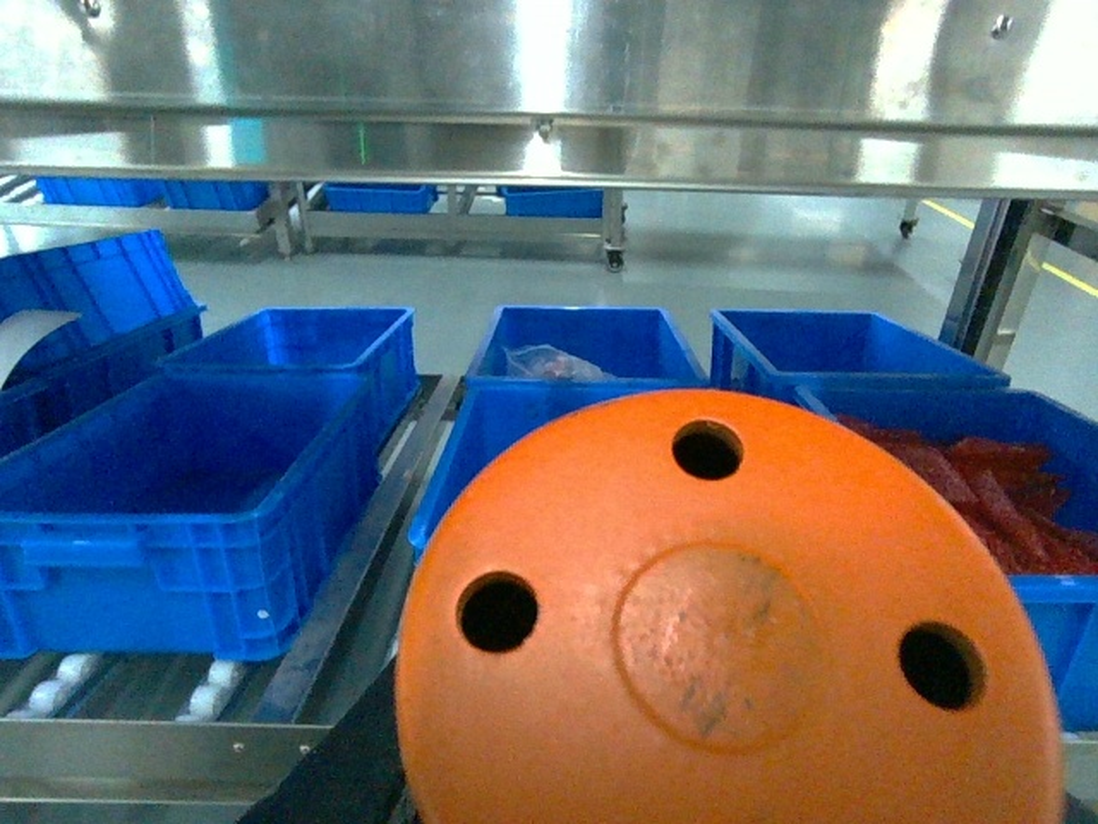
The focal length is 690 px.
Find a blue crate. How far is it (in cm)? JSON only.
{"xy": [820, 352], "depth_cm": 144.3}
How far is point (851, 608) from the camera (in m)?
0.07
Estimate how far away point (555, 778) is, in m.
0.07
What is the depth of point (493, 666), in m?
0.07
